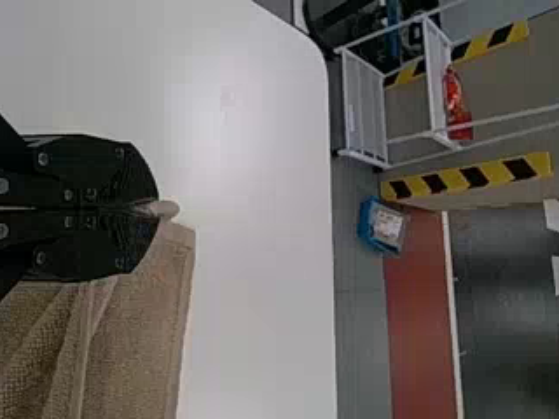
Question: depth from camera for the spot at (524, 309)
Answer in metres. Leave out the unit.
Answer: 4.014

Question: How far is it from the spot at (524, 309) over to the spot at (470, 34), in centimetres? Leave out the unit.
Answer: 338.5

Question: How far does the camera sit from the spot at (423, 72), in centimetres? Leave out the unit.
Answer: 196.1

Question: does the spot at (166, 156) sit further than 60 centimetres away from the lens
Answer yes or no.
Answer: no

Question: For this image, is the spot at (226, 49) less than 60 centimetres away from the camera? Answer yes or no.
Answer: yes

